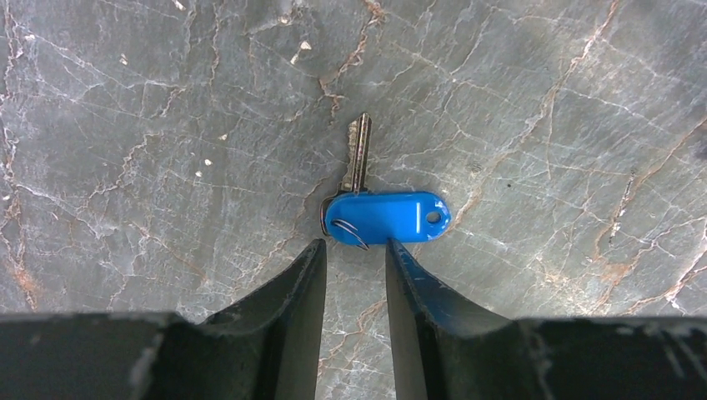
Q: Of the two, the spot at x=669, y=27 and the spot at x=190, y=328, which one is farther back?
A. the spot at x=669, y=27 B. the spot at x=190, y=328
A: A.
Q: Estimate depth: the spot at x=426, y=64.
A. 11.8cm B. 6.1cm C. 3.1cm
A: A.
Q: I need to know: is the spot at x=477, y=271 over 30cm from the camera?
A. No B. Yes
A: A.
